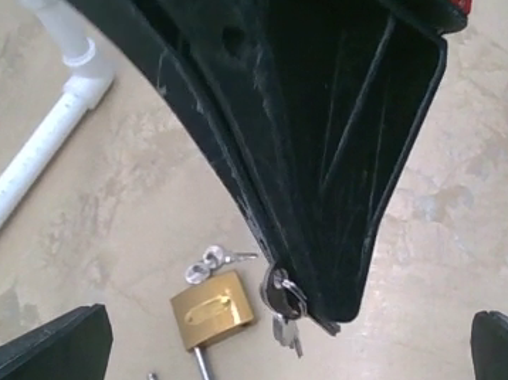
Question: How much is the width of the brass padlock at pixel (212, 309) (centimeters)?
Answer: Around 5.6 centimeters across.

